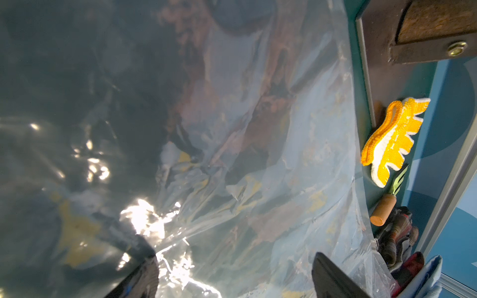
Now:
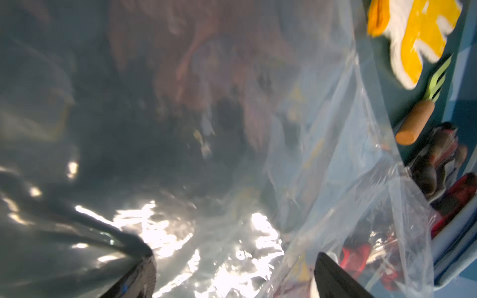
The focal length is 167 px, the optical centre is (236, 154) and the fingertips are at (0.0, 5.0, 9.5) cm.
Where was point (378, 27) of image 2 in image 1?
[366, 162]
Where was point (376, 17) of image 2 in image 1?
[366, 156]
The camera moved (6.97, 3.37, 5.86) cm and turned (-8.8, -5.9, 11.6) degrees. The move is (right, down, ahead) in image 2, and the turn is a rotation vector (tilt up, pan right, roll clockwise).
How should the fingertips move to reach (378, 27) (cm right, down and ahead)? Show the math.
Match in image 1: (366, 162)
Lens distortion: small, but non-square pixels can throw off triangulation
Depth by eye ≈ 12.3 cm
Right of the camera ≈ 10.5 cm
Down from the camera ≈ -8.8 cm
From the fingertips = (right, down, depth) - fingertips = (10.5, -8.8, 12.3) - (0.0, 5.0, 9.5) = (10.5, -13.8, 2.8) cm
Between the fingers? no
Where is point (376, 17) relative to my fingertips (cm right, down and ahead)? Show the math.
Match in image 1: (366, 156)
Lens distortion: small, but non-square pixels can throw off triangulation
Depth by eye ≈ 12.0 cm
Right of the camera ≈ 10.1 cm
Down from the camera ≈ -9.3 cm
From the fingertips = (right, down, depth) - fingertips = (10.1, -9.3, 12.0) - (0.0, 5.0, 9.5) = (10.1, -14.3, 2.5) cm
Between the fingers? no
